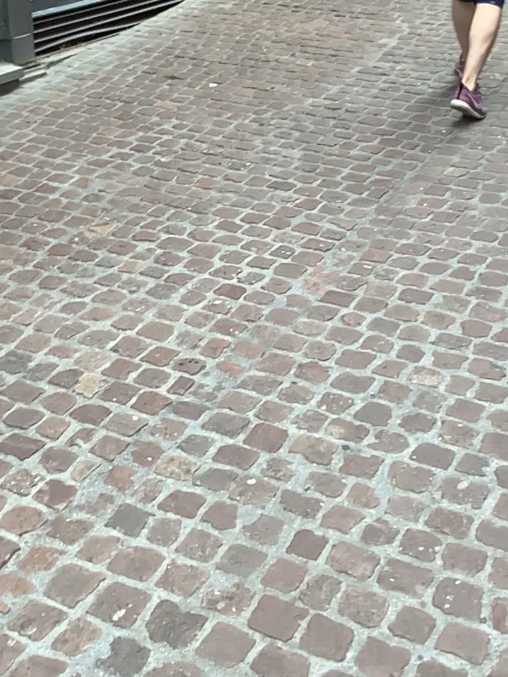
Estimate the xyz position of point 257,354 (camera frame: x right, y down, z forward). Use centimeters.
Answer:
(1, 5, 294)

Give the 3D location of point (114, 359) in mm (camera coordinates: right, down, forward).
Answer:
(-406, 60, 2934)

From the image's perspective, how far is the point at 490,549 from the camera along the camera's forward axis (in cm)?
222

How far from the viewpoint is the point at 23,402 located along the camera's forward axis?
2757 mm

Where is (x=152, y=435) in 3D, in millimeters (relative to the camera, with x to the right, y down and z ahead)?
(-263, 251, 2623)

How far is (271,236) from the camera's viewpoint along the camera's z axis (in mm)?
3605

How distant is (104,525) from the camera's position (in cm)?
233

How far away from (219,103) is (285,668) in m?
3.44

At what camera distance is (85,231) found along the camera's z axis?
367 cm

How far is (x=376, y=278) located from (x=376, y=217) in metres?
0.50

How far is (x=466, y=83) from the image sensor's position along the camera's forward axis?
468 centimetres

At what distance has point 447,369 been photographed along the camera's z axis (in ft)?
9.32

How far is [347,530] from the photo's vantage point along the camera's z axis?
229 cm

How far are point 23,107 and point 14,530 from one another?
3075mm

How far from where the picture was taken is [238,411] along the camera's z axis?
2701 millimetres
